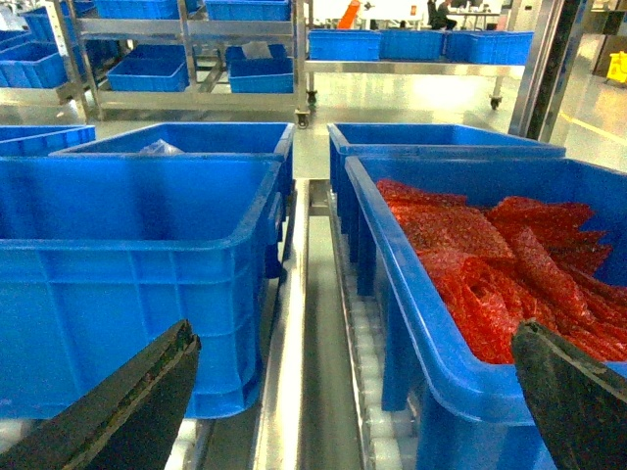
[request] Next, the distance between the point at column 562, row 162 and the point at column 354, row 348.
A) 44 centimetres
B) 27 centimetres
C) 17 centimetres
[reply] A
[request] Find the distance between the point at column 130, row 236 and the camera.
A) 61 centimetres
B) 32 centimetres
[reply] A
[request] I'd like the distance from the camera to the point at column 505, row 236.
A) 50 centimetres
B) 30 centimetres
[reply] A
